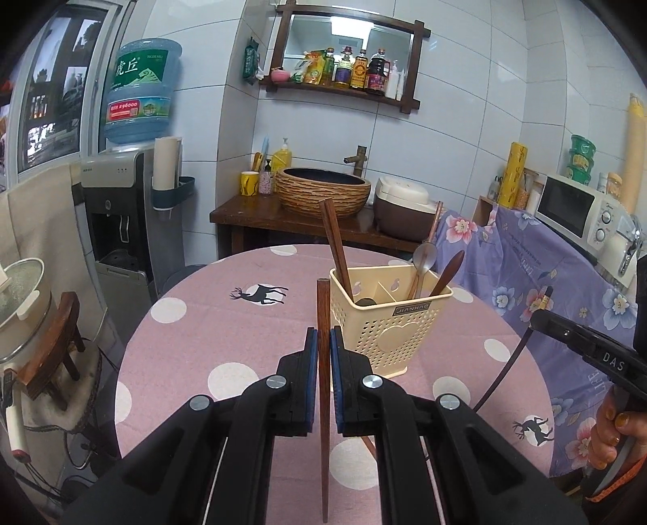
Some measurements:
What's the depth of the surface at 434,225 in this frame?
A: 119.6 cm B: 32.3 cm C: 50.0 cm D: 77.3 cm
B
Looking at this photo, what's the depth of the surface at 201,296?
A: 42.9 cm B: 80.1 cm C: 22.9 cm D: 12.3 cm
A
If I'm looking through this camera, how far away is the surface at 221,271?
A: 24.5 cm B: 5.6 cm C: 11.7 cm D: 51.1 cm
D
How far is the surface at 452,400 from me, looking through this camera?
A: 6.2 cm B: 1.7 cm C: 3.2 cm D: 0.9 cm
A
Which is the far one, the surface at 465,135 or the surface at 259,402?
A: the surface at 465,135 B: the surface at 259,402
A
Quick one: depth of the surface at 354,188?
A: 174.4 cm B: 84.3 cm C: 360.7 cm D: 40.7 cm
B
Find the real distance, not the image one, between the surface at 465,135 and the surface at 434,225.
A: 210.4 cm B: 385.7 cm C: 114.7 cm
C
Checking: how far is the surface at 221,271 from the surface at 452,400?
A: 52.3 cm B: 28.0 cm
A
